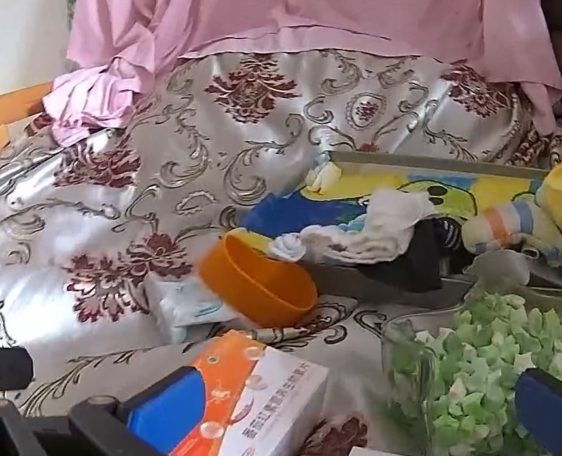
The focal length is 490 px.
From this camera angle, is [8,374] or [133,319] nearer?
[8,374]

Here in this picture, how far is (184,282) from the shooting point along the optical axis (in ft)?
1.301

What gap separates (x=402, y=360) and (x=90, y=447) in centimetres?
23.9

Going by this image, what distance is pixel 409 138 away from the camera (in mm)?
654

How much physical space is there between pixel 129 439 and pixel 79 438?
0.012 meters

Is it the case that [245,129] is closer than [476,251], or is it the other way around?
[476,251]

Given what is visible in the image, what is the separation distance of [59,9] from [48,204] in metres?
0.996

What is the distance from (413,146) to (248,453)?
516 mm

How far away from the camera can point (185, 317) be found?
14.93 inches

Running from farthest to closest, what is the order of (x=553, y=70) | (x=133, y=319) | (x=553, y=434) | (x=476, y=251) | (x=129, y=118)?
1. (x=129, y=118)
2. (x=553, y=70)
3. (x=133, y=319)
4. (x=476, y=251)
5. (x=553, y=434)

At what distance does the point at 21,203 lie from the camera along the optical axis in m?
0.522

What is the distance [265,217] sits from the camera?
1.685 ft

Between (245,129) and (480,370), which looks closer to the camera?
(480,370)

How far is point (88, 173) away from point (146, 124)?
131 mm

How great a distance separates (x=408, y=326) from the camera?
300 mm

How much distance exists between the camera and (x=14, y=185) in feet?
1.721

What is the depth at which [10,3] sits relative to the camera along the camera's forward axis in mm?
1229

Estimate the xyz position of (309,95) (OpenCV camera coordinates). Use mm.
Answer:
(40, -209, 748)

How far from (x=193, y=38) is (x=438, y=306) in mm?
916

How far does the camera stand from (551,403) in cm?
9.3

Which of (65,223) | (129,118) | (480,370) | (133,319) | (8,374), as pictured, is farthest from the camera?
(129,118)

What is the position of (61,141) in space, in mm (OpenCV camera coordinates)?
(-359, -141, 723)

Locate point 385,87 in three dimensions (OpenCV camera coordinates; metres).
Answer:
(0.160, -0.225, 0.736)
